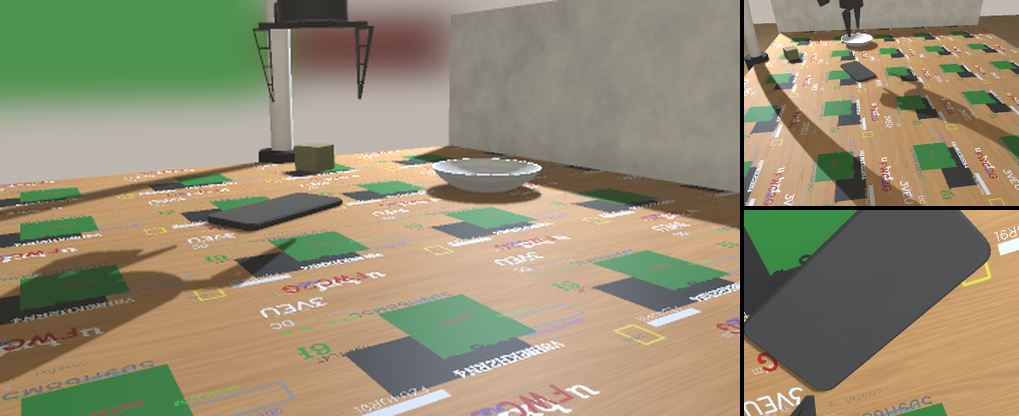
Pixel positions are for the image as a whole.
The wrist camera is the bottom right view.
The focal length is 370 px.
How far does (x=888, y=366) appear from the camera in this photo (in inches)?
10.99

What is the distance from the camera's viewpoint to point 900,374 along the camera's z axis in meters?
0.282

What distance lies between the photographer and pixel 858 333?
10.13 inches

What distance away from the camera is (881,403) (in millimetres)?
297

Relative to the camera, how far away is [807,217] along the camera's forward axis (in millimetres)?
228

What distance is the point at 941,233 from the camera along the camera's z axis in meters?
0.218
